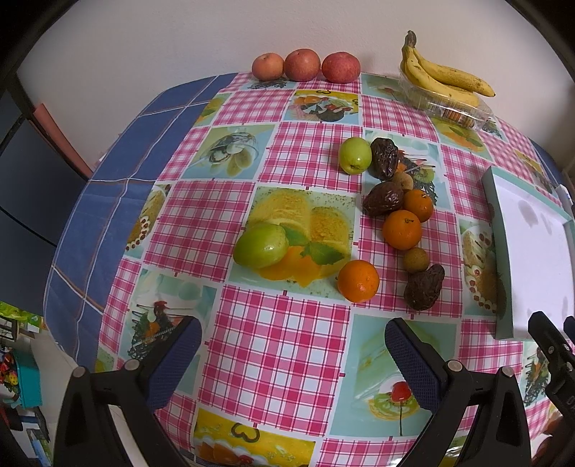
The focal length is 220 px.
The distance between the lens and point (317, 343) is 18 centimetres.
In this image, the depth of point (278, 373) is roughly 17 centimetres.
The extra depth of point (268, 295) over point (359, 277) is 3 centimetres.
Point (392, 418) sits 14 centimetres from the camera.
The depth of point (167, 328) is 19 centimetres.
